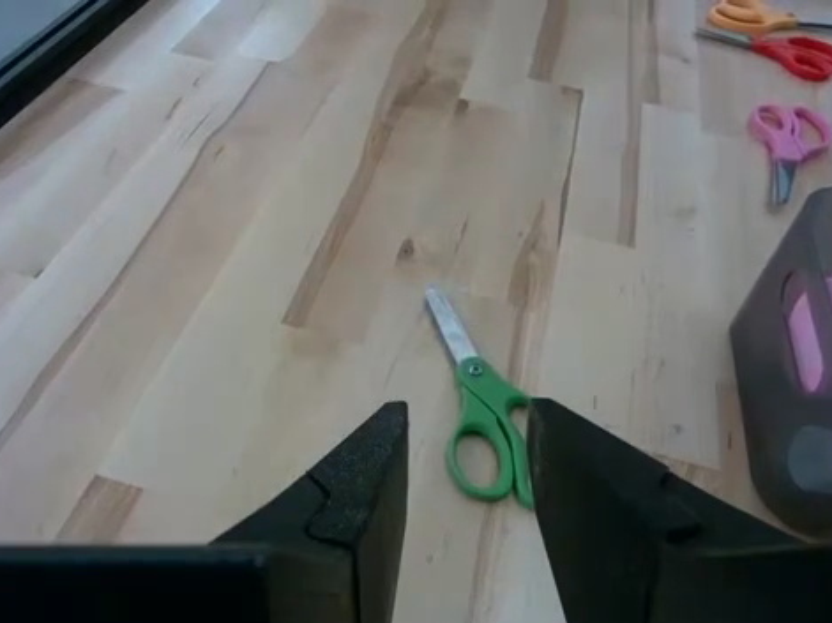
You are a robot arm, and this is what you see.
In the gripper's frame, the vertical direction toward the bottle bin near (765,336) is down.
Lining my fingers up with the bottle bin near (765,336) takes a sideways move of 0.152 m to the right.
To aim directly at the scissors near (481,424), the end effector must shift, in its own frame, down.
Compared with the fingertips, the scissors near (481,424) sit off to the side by 0.019 m to the right.
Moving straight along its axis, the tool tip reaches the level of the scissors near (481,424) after 0.132 m.
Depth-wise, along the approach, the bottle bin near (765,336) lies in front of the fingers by 0.150 m.
